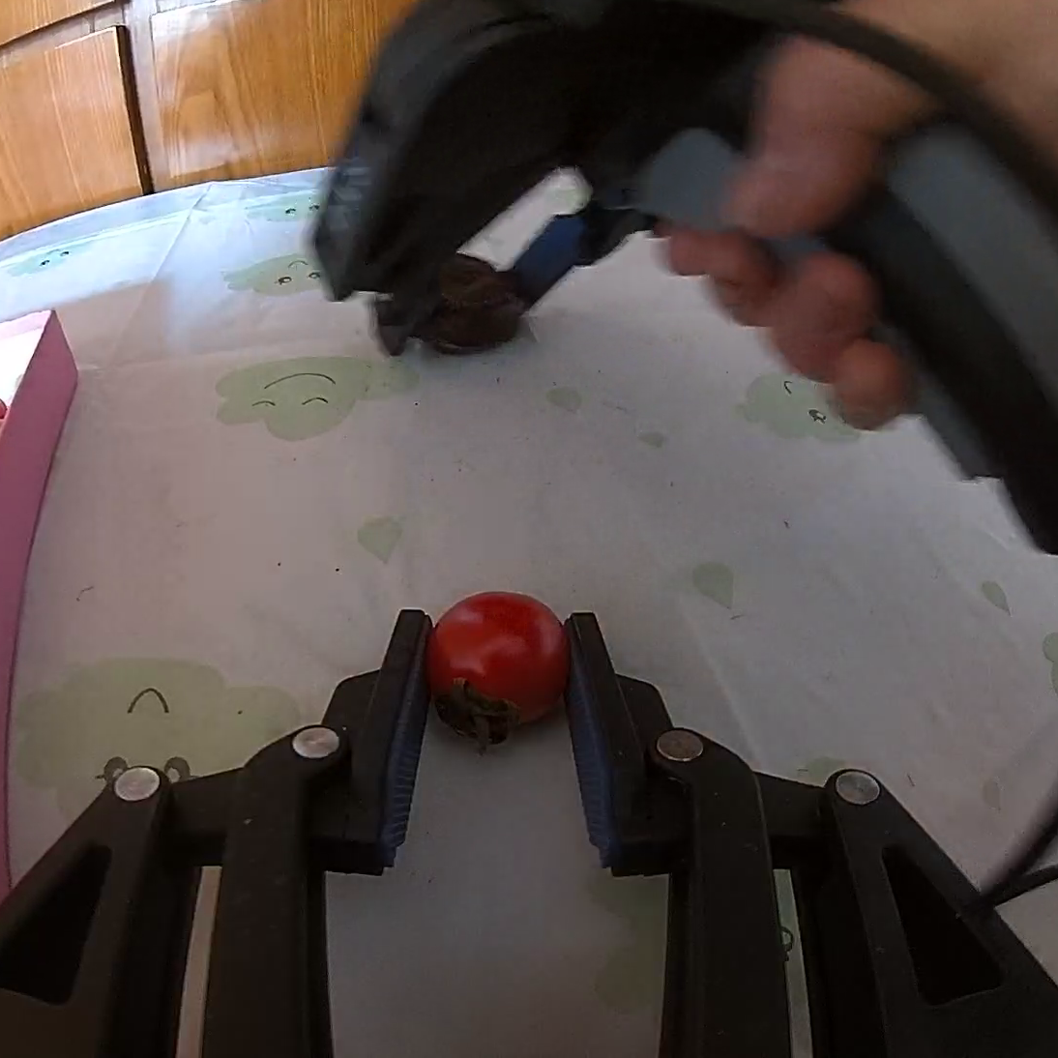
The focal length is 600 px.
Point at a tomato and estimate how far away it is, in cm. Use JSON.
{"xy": [500, 649], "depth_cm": 10.1}
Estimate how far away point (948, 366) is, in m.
0.068
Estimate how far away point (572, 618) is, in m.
0.113
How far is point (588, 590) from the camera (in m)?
0.137
